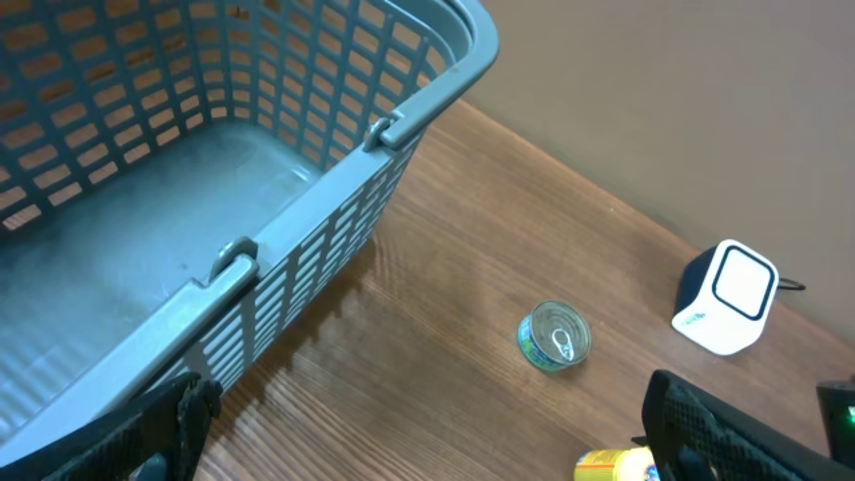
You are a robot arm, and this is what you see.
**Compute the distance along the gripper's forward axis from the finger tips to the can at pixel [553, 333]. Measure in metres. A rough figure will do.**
0.32 m forward.

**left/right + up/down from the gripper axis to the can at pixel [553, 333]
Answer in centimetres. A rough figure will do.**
You'd move 14 cm to the right and 23 cm down.

